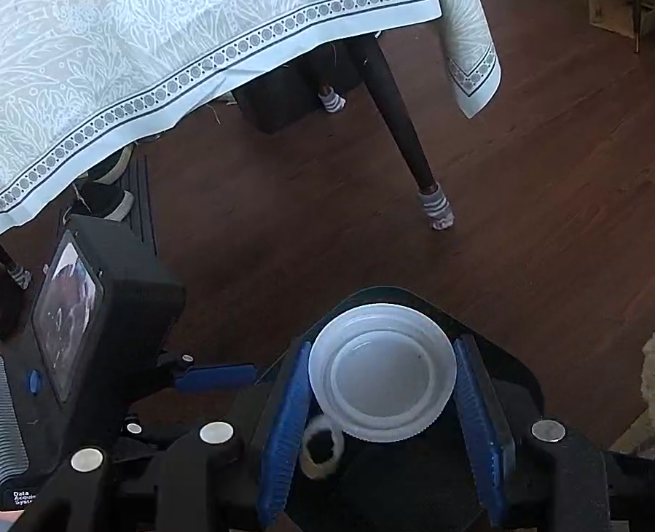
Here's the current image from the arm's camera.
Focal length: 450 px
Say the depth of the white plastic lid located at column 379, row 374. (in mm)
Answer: The camera is 124 mm from the white plastic lid located at column 379, row 374.
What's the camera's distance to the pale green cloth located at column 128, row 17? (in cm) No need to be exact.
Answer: I'd say 34 cm.
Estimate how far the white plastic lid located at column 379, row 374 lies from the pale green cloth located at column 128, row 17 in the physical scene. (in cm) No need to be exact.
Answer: My estimate is 39 cm.
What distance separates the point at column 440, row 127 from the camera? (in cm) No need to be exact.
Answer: Roughly 101 cm.
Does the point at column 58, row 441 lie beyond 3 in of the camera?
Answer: Yes.
